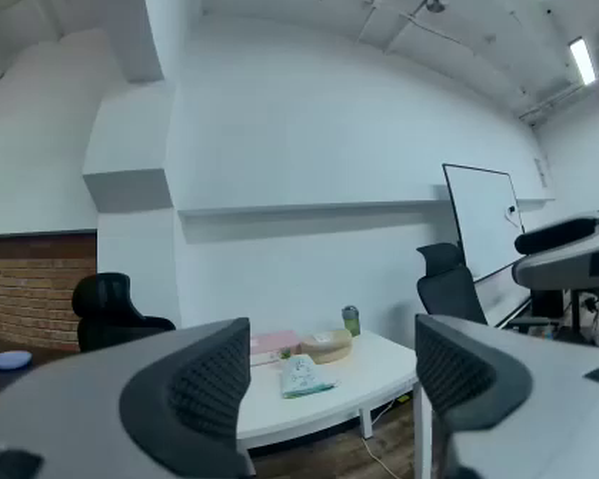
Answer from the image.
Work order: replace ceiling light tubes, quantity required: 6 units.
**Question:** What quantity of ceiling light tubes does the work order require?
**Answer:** 6 units

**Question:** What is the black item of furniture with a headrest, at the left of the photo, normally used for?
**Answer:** Sitting on

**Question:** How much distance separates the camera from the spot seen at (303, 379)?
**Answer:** roughly 68 centimeters

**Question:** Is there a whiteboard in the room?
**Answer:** Yes, there is.

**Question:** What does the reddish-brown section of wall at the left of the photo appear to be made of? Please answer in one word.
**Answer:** Brick

